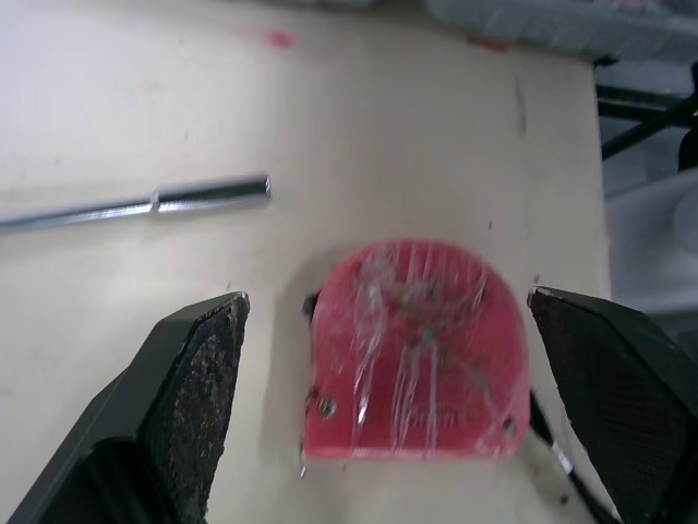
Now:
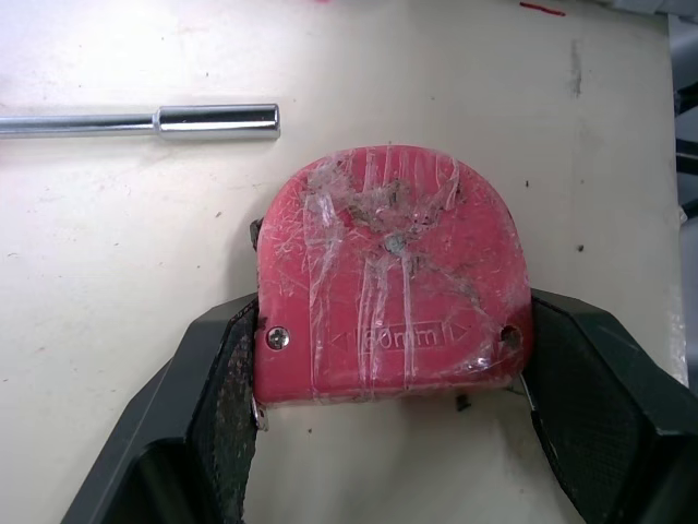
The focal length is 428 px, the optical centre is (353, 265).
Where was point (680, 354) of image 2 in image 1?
hidden
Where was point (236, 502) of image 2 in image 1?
on the gripper
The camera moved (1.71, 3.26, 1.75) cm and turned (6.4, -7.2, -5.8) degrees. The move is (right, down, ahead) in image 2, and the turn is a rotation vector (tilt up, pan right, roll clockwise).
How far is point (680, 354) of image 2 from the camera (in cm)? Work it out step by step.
Same point in image 1: hidden, so can't triangulate
Estimated depth ≈ 9.9 cm
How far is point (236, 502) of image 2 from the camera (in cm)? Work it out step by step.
Same point in image 1: it moves with the camera, so can't triangulate
Estimated depth ≈ 7.0 cm
